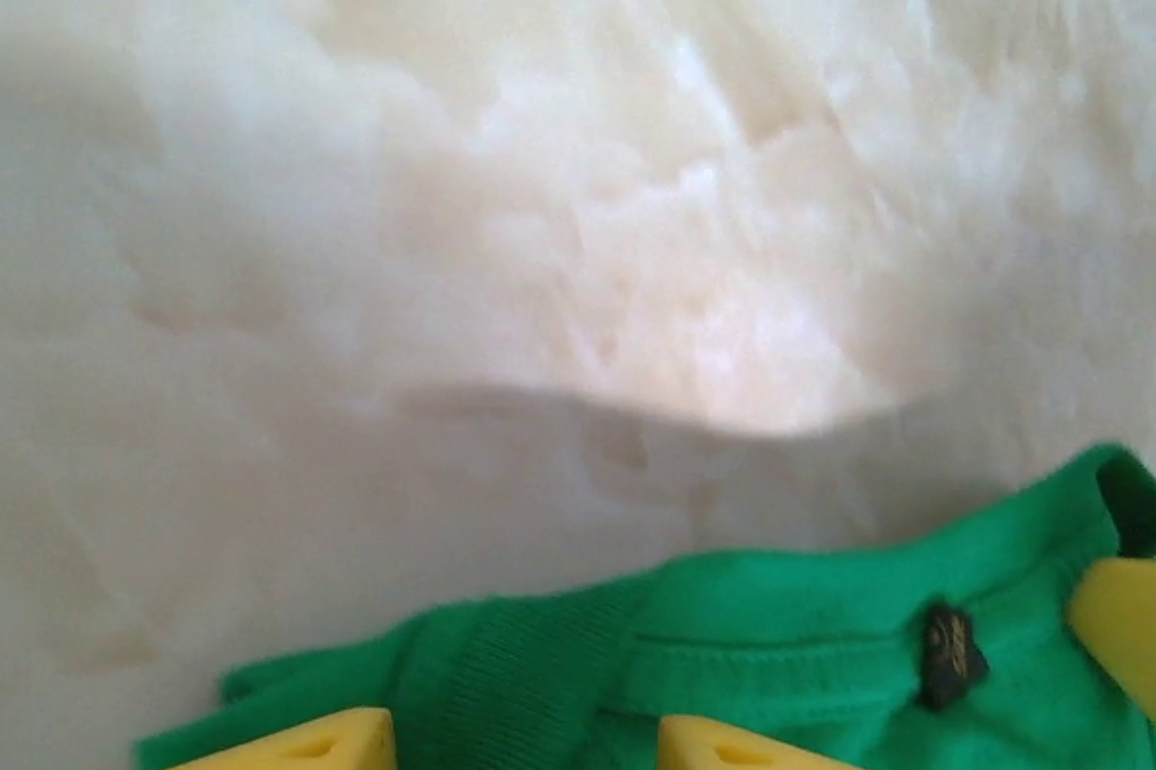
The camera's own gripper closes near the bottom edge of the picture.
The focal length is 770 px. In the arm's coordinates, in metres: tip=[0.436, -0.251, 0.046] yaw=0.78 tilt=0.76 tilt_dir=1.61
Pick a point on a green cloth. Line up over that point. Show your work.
Green cloth: pixel (526, 702)
Spot straight below the gripper: (477, 728)
Offset right in the picture ≈ 0.006 m
Offset up in the picture ≈ 0.004 m
Picture right, in the arm's axes = (cos(yaw), sin(yaw)) = (cos(0.78), sin(0.78)) = (0.711, 0.703)
Picture up, in the arm's axes = (-sin(yaw), cos(yaw)) = (-0.703, 0.711)
Move = offset right × picture right + offset up × picture up = 0.006 × (0.711, 0.703) + 0.004 × (-0.703, 0.711) = (0.001, 0.007) m
New position = tip + move = (0.436, -0.251) + (0.001, 0.007) = (0.437, -0.244) m
Length of the move = √(0.001² + 0.007²) = 0.007 m
Lined up before the move (within 0.02 m)? 0.007 < 0.02, so yes
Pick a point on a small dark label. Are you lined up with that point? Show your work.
Small dark label: pixel (954, 664)
Spot straight below the gripper: (477, 728)
Offset right in the picture ≈ 0.087 m
Offset up in the picture ≈ 0.004 m
Picture right, in the arm's axes = (cos(yaw), sin(yaw)) = (cos(0.78), sin(0.78)) = (0.711, 0.703)
Picture up, in the arm's axes = (-sin(yaw), cos(yaw)) = (-0.703, 0.711)
Move = offset right × picture right + offset up × picture up = 0.087 × (0.711, 0.703) + 0.004 × (-0.703, 0.711) = (0.059, 0.064) m
New position = tip + move = (0.436, -0.251) + (0.059, 0.064) = (0.495, -0.187) m
Length of the move = √(0.059² + 0.064²) = 0.087 m
Lined up (within 0.02 m)? 0.087 ≥ 0.02, so no
